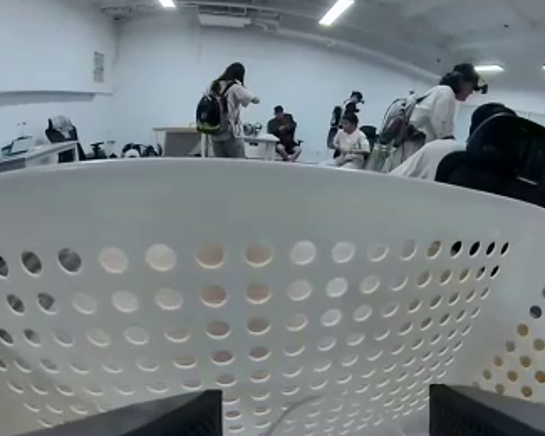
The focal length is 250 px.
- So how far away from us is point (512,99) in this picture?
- around 3.80 metres
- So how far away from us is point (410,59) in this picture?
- around 5.14 metres
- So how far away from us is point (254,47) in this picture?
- around 5.14 metres
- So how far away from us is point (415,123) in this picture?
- around 1.46 metres
